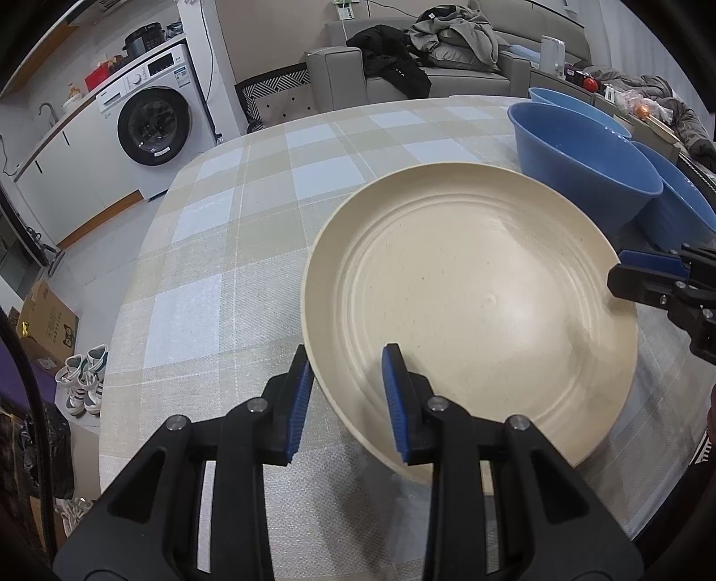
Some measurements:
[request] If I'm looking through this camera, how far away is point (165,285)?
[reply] Somewhere near 25.0 cm.
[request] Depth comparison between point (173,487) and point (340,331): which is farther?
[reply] Point (340,331), by depth.
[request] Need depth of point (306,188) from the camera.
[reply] Roughly 32.5 cm from the viewpoint.
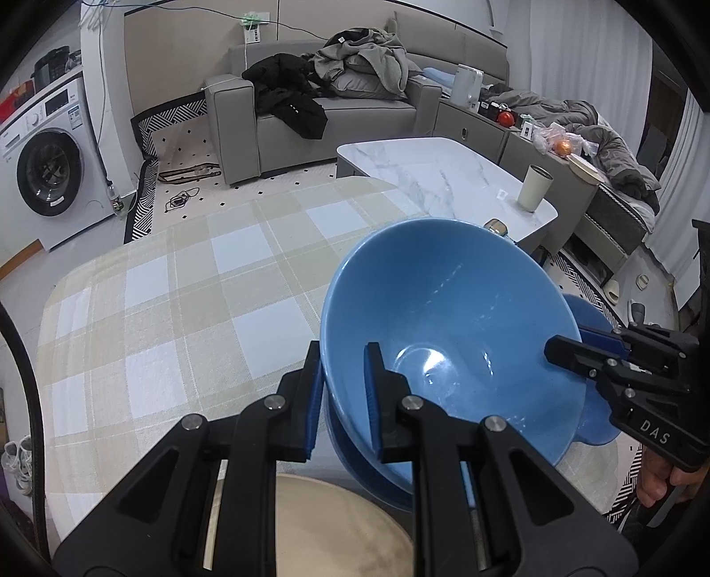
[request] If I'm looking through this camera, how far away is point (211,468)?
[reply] Somewhere near 6.1 cm.
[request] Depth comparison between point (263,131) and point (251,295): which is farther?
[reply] Point (263,131), by depth.
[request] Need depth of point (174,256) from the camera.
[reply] Roughly 41.5 cm from the viewpoint.
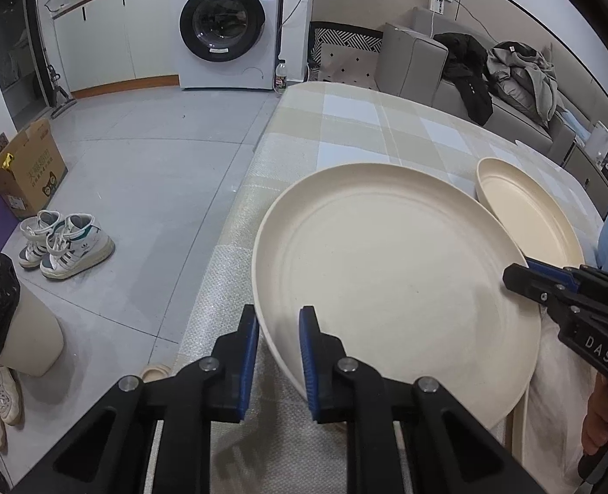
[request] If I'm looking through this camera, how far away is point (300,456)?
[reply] Somewhere near 10.3 cm.
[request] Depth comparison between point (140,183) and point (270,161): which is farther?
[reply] Point (140,183), by depth.
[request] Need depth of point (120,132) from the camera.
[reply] Roughly 130.7 cm from the viewpoint.
